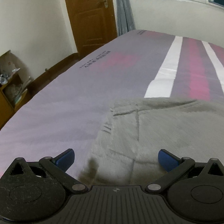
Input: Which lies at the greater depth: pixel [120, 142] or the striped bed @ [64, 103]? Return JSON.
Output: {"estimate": "striped bed @ [64, 103]"}
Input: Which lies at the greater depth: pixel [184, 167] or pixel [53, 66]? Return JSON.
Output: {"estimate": "pixel [53, 66]"}
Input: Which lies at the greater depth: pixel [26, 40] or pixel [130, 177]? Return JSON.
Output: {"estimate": "pixel [26, 40]"}
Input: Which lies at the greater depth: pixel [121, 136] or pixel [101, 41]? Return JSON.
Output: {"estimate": "pixel [101, 41]"}
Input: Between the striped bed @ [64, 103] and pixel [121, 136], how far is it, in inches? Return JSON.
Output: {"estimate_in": 6.7}
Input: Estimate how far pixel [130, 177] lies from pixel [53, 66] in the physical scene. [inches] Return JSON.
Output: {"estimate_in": 86.4}
